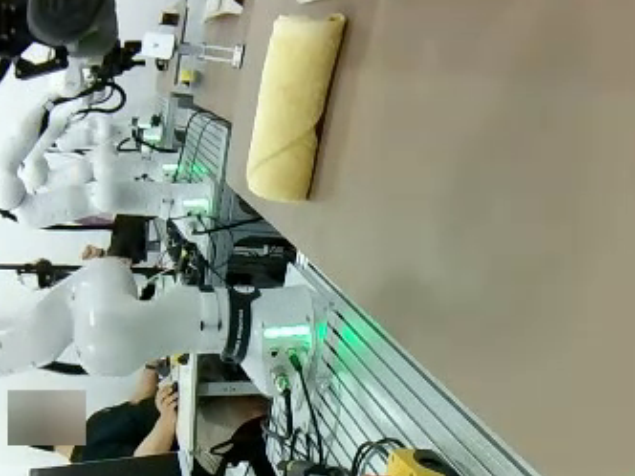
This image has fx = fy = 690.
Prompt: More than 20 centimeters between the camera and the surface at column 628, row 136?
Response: Yes.

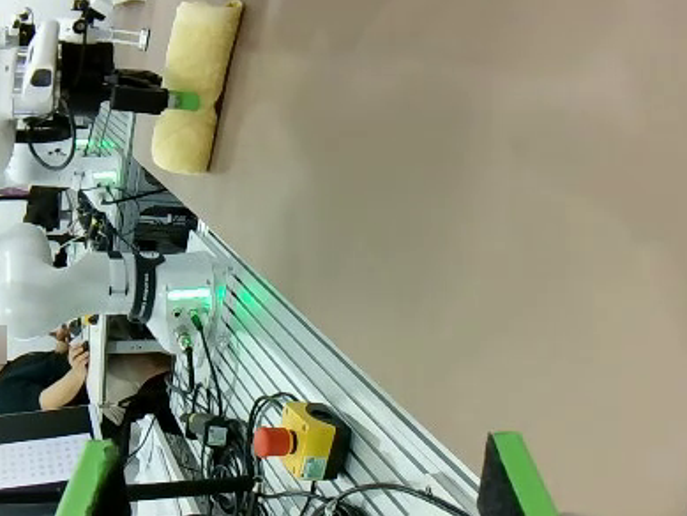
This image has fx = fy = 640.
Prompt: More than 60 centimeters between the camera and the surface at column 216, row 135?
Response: Yes.

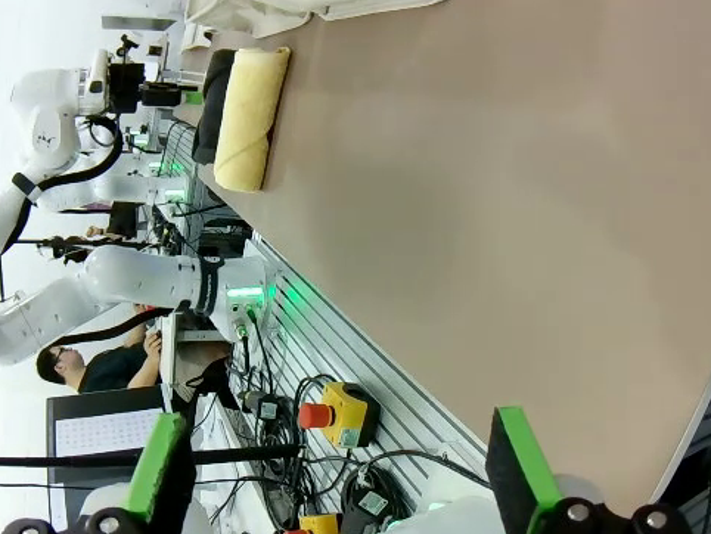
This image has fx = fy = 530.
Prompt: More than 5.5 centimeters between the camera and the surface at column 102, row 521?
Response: Yes.

